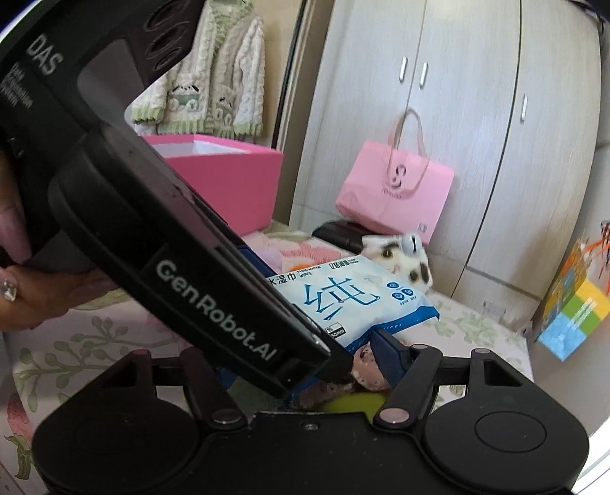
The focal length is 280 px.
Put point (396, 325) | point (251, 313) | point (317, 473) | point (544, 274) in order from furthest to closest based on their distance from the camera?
point (544, 274)
point (396, 325)
point (251, 313)
point (317, 473)

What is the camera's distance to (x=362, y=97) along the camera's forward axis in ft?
2.748

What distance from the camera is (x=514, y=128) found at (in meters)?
0.641

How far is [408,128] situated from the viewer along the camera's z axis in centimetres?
81.2

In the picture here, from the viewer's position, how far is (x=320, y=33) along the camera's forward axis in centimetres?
95.9

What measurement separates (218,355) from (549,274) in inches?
42.72

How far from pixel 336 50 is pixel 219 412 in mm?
1129

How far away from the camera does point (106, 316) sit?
181mm

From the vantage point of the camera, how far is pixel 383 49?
732 mm

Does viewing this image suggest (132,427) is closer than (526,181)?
Yes

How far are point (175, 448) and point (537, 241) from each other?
41.33 inches

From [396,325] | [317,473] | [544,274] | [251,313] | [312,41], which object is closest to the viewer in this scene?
[317,473]

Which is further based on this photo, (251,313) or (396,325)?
(396,325)

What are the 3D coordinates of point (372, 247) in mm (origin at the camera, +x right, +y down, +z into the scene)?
(60, -22, 265)

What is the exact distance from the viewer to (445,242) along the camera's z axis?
889 mm

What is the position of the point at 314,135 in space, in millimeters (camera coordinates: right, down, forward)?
(17, -503, 969)

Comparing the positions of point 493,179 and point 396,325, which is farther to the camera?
point 493,179

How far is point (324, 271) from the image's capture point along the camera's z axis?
0.616ft

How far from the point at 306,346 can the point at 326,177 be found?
99.6 cm

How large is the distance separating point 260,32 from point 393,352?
51.36 inches

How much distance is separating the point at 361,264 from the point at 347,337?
7.5cm

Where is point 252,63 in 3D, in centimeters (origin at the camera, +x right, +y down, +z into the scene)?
(-23.2, -84.9, 91.6)

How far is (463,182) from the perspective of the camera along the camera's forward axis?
2.597 feet
